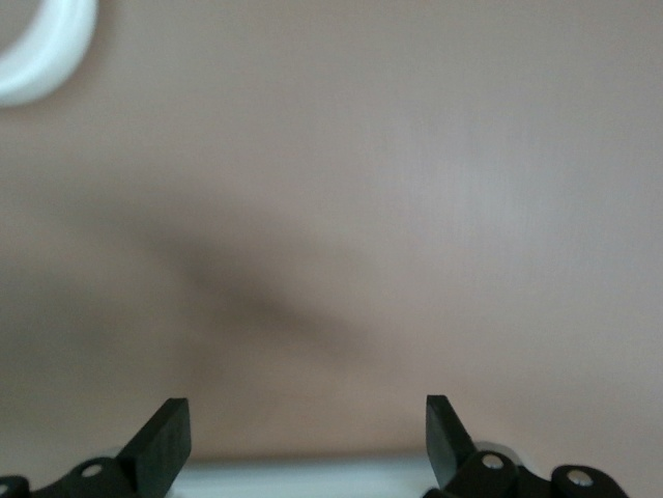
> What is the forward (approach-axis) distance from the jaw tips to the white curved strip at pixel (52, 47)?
107mm
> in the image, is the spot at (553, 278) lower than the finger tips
no
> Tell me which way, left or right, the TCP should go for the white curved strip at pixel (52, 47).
left
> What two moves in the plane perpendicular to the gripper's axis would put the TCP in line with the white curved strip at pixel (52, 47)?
left 170mm; up 185mm
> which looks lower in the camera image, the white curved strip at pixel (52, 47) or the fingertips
the fingertips
